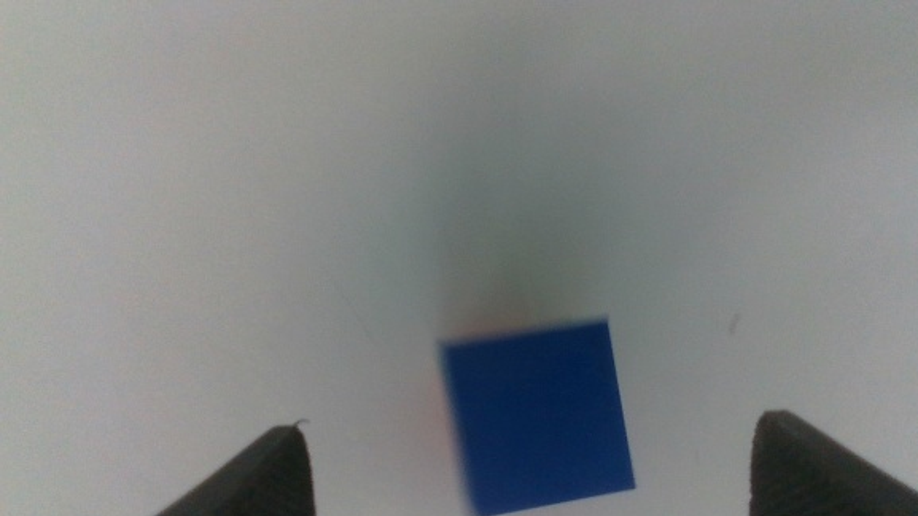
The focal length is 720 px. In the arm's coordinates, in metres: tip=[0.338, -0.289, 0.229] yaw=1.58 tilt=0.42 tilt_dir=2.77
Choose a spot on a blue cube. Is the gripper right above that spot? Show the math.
Blue cube: at (538, 413)
Spot straight below the gripper: (448, 368)
Gap right in the image ≈ 0.021 m
Gap up in the image ≈ -0.006 m
Image right, in the arm's axes = (cos(yaw), sin(yaw)) = (cos(1.58), sin(1.58)) = (-0.009, 1.000)
Image up, in the arm's axes = (-sin(yaw), cos(yaw)) = (-1.000, -0.009)
Move = gap right × image right + gap up × image up = 0.021 × (-0.009, 1.000) + (-0.006) × (-1.000, -0.009) = (0.006, 0.021) m
Target = tip + move = (0.338, -0.289) + (0.006, 0.021) = (0.344, -0.268) m
Length of the move = √(0.006² + 0.021²) = 0.022 m
Lined up (within 0.02 m)? 0.022 ≥ 0.02, so no
